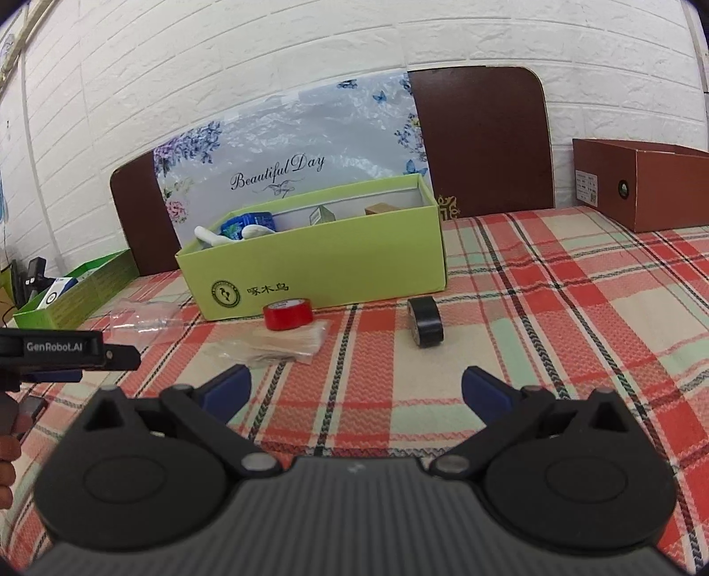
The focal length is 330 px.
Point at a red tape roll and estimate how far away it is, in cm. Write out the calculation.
Location: (287, 316)
Edge pixels: (264, 320), (312, 309)
Size in the image = √((312 - 264)² + (320 - 309)²) = 49 px
Real size ≈ 4.6 cm
Depth = focal length × real size / size in the image = 330 × 4.6 / 49 = 31.0 cm
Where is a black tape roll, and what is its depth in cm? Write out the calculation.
Location: (426, 328)
Edge pixels: (412, 324), (441, 319)
Size in the image = √((441 - 412)² + (324 - 319)²) = 29 px
Real size ≈ 2.2 cm
Depth = focal length × real size / size in the image = 330 × 2.2 / 29 = 25.0 cm
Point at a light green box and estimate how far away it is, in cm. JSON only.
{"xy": [328, 262], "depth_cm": 30.6}
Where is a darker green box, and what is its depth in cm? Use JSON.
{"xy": [75, 293], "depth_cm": 45.2}
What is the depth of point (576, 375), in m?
0.178
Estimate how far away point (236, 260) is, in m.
0.313
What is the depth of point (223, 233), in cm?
40.9
